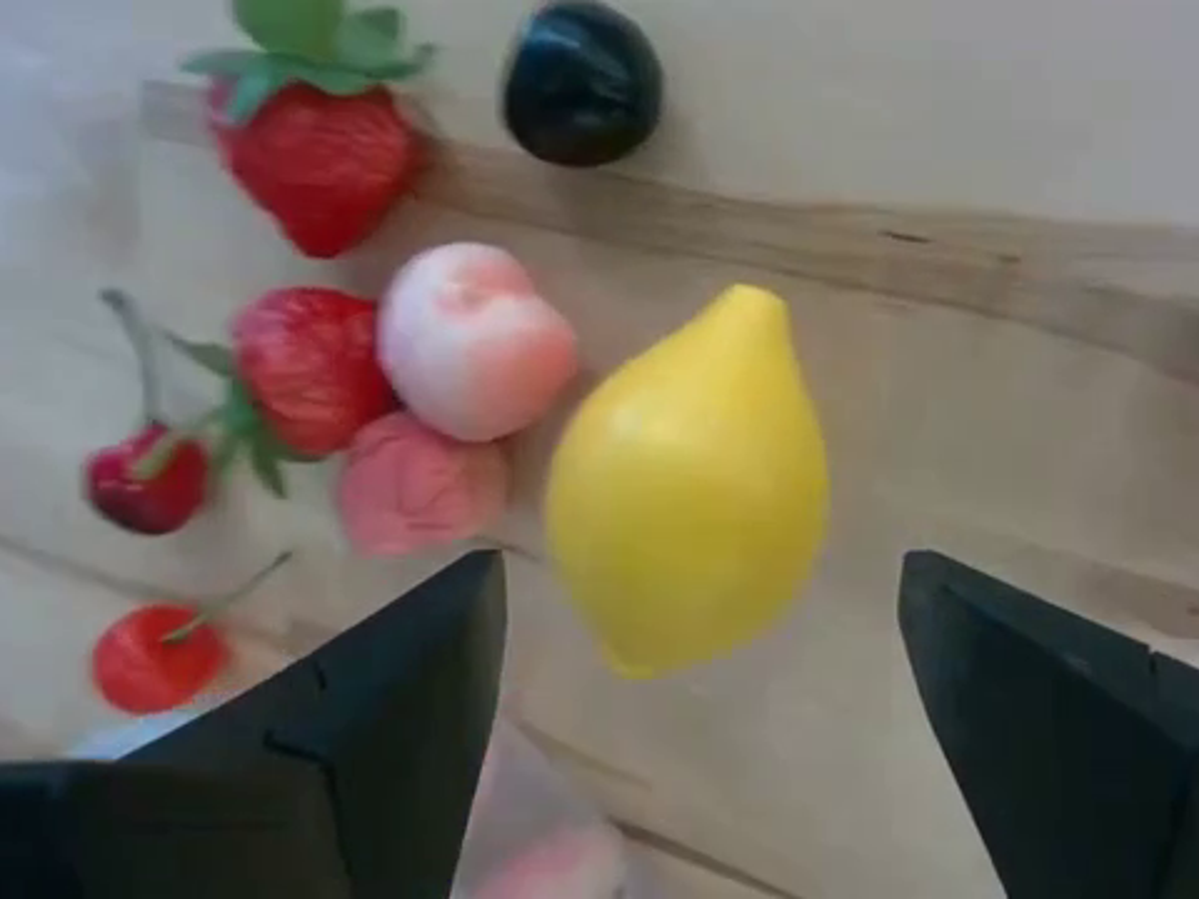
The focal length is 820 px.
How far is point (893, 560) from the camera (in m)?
0.144
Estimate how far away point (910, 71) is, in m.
0.126
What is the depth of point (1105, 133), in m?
0.120
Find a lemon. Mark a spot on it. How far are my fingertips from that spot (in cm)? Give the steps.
Where the fingertips would meet: at (729, 589), depth ≈ 10.9 cm
Lemon: at (683, 483), depth ≈ 11.2 cm
Ahead = object depth − fingertip depth = 11.2 − 10.9 = 0.3 cm
Right of the fingertips ≈ -0.6 cm
Down from the fingertips ≈ -1.4 cm
Total distance = √(ahead² + right² + down²) = √(0.3² + (-0.6)² + (-1.4)²) = 1.6 cm
